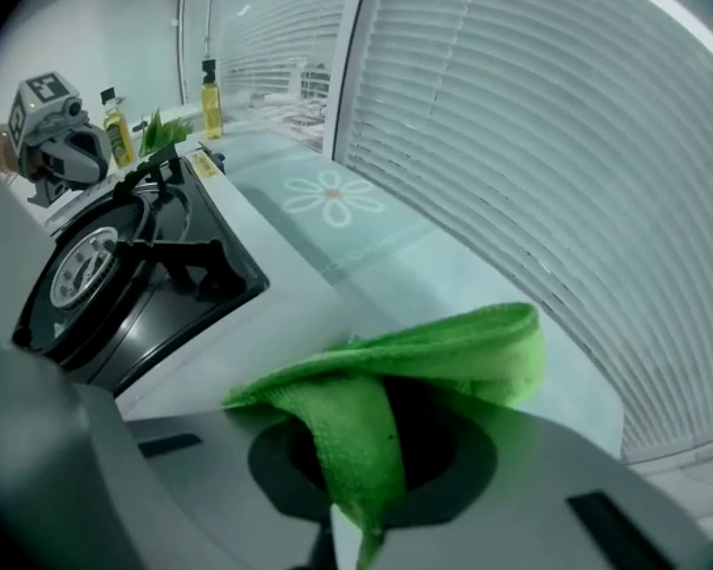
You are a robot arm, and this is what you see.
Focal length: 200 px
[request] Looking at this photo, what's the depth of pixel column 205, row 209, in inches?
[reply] About 4.3 in.
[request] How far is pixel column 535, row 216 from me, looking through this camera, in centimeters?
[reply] About 19.3 cm.
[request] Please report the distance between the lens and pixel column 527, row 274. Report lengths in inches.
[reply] About 9.3 in.
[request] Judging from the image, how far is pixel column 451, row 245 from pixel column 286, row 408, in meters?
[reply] About 0.274 m.
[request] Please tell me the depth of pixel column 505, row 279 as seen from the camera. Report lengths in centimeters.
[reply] About 23.8 cm.
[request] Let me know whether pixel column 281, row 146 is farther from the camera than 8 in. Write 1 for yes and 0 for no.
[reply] 1
